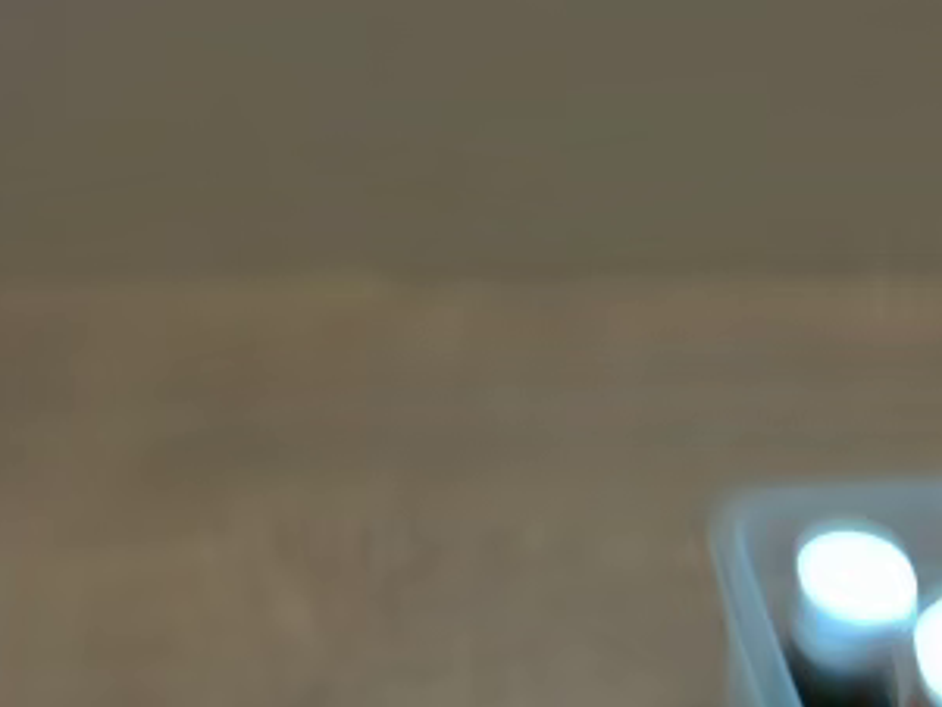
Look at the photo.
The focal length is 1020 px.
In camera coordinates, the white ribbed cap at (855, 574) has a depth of 25 cm.
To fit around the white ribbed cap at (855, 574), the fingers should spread 3 cm.
